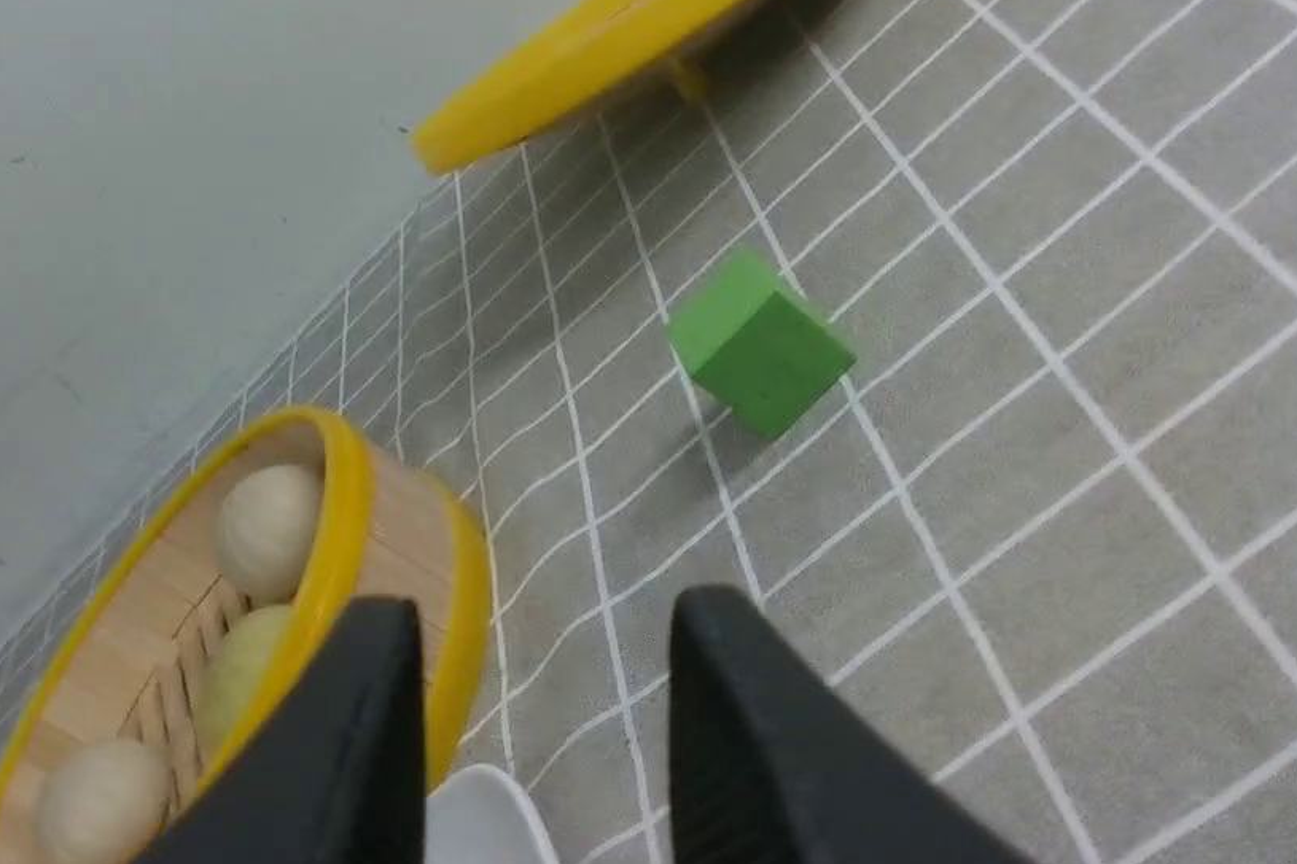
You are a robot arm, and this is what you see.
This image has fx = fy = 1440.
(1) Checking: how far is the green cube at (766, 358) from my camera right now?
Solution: 397 mm
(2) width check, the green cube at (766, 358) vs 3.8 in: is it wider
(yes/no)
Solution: no
